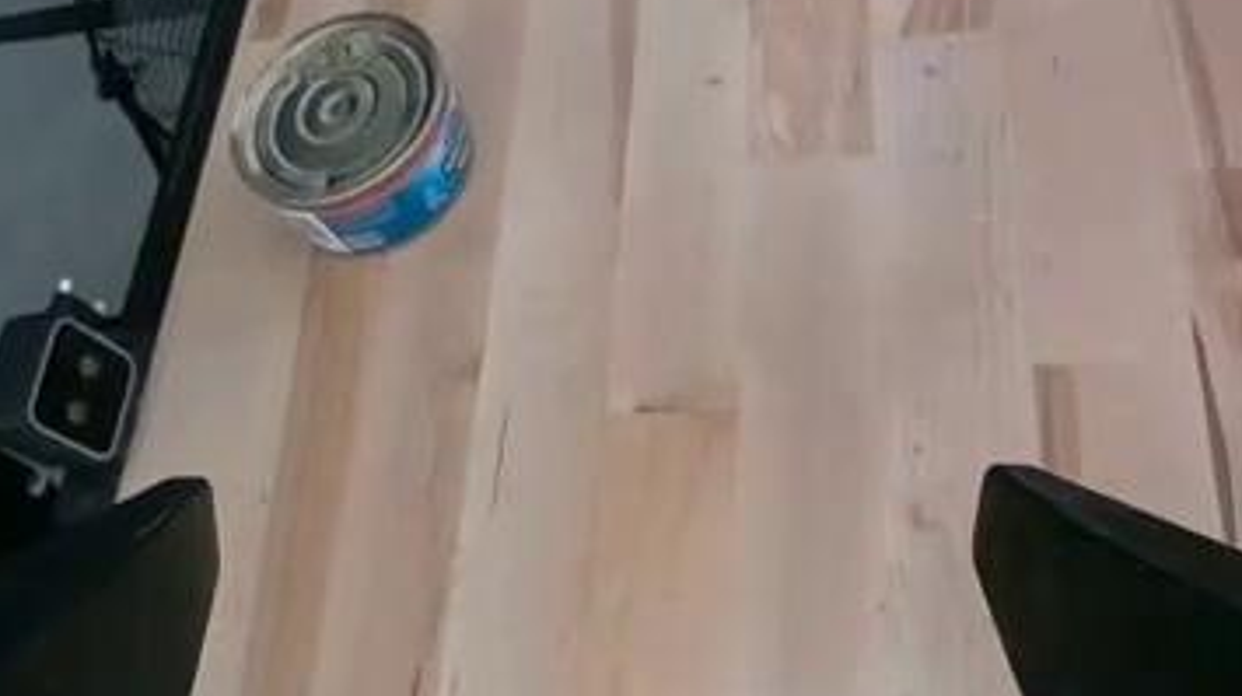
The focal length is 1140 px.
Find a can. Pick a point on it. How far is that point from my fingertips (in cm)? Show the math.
Where the fingertips would meet: pixel (624, 535), depth ≈ 10.9 cm
Can: pixel (355, 141), depth ≈ 41.2 cm
Forward = object depth − fingertip depth = 41.2 − 10.9 = 30.3 cm
Right of the fingertips ≈ -6.8 cm
Down from the fingertips ≈ -9.0 cm
Total distance = √(forward² + right² + down²) = √(30.3² + (-6.8)² + (-9.0)²) = 32.3 cm
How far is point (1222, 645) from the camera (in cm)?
7.6
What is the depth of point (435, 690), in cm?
35.4
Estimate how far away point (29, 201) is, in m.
1.764
